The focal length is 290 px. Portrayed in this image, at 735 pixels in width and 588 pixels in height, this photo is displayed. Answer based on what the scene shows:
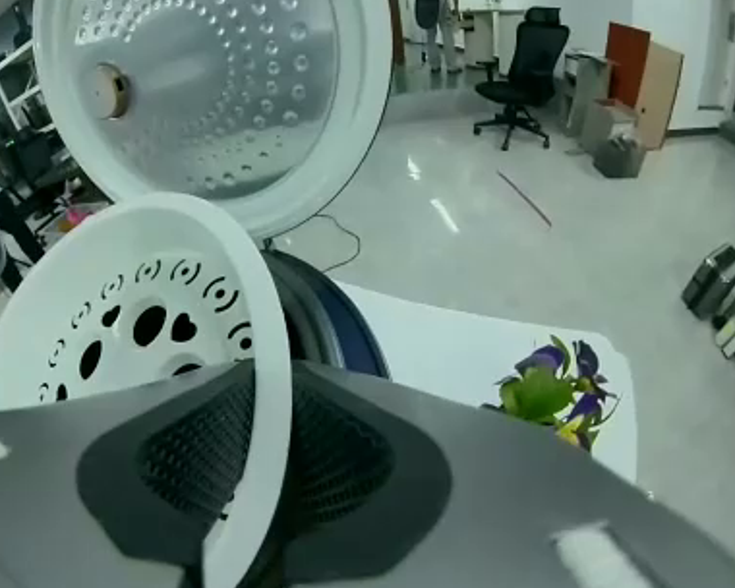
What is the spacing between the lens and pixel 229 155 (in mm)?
163

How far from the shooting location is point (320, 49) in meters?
0.116

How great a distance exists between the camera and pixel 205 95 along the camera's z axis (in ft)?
0.434

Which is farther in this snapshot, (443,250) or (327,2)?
(443,250)

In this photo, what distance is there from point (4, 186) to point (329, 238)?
3.189 m

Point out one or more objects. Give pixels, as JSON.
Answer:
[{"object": "potted plant", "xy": [552, 387]}]

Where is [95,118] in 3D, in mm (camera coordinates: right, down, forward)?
(-204, -128, 133)

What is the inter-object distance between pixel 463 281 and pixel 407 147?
4.753 ft

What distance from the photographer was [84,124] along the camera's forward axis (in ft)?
0.433

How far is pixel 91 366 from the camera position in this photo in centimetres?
12.9

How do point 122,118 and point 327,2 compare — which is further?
point 122,118

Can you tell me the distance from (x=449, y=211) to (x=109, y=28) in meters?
1.823

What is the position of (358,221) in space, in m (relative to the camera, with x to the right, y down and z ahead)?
(-0.042, -0.429, 1.741)

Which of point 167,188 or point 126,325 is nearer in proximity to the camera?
point 126,325

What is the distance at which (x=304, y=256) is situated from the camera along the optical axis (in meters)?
1.569

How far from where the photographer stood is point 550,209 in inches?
67.18

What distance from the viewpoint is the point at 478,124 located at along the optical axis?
2.375 m

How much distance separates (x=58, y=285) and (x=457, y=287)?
1.423 metres
